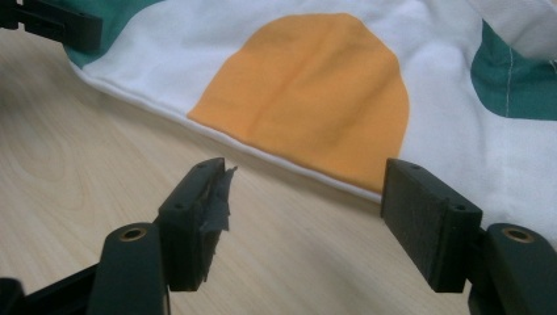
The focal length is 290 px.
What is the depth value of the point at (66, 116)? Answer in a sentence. The depth is 215mm.
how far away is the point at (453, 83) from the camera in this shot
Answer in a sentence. The depth is 199mm.
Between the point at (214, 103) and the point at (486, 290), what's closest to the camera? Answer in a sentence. The point at (486, 290) is closest.
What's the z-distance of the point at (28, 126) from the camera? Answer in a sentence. The point at (28, 126) sits about 211mm away.
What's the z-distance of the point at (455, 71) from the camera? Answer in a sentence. It's 204mm away.
